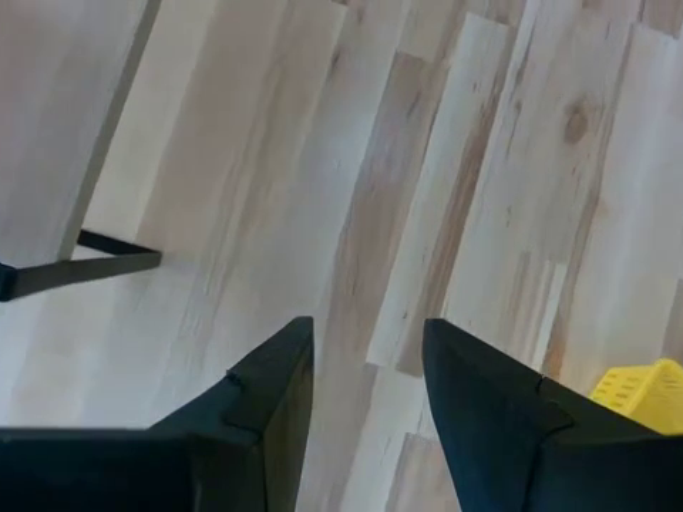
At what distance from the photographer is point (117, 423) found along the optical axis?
0.309 meters

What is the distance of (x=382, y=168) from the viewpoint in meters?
0.344

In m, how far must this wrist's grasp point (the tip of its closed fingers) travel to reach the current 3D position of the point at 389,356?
0.236

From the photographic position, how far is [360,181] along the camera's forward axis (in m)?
0.341

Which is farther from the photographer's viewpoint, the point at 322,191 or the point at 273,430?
the point at 322,191

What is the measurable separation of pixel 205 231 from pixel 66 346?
121 millimetres

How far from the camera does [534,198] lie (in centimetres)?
35.9

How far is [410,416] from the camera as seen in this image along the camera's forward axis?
0.338m

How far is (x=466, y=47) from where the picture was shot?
1.175 feet

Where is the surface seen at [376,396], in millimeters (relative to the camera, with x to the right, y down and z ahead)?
(25, 102, 335)

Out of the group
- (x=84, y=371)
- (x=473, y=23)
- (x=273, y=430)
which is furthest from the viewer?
(x=473, y=23)

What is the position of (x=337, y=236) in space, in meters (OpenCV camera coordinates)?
(-0.003, -0.014, 0.337)

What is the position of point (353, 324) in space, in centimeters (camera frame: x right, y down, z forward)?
(0.9, 5.0, 33.5)

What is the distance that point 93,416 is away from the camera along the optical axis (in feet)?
1.006

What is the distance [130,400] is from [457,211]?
0.887 ft

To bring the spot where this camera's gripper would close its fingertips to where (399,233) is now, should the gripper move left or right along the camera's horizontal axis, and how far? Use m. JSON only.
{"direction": "right", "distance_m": 0.034}

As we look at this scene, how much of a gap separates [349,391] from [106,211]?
213 millimetres

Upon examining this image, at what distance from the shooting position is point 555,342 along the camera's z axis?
356mm

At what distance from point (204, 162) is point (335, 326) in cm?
14.9

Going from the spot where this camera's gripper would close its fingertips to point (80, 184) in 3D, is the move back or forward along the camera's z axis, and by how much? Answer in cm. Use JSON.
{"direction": "forward", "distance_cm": 6.5}

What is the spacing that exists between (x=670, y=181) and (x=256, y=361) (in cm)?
41.9

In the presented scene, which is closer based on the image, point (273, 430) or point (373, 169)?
point (273, 430)

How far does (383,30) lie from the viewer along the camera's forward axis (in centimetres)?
35.0

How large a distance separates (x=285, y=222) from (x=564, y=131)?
232 mm

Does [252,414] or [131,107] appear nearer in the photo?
[252,414]

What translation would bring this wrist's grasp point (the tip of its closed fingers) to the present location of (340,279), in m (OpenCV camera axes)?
(-0.009, -0.003, 0.226)

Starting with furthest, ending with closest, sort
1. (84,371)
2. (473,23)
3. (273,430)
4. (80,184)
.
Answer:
(473,23), (84,371), (80,184), (273,430)
